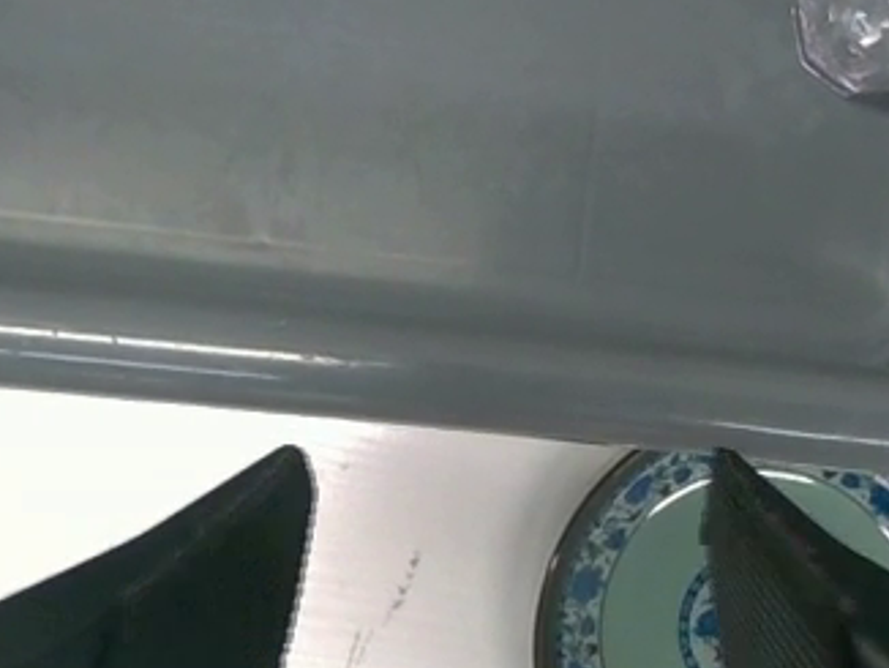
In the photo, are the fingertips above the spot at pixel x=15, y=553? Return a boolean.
True.
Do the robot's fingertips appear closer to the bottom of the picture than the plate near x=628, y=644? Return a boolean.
False.
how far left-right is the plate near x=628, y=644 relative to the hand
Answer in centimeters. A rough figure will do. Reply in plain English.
To be in line with the plate near x=628, y=644, the fingertips should slide 3 cm right.
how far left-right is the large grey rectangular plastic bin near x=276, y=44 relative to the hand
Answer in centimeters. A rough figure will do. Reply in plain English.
To be in line with the large grey rectangular plastic bin near x=276, y=44, the fingertips should slide 8 cm left.
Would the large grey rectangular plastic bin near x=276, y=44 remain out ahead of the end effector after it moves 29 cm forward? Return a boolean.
False
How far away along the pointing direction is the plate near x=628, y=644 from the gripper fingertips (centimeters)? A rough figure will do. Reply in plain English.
Ignoring sideways offset, the plate near x=628, y=644 is ahead of the fingertips along the tool axis by 6 cm.
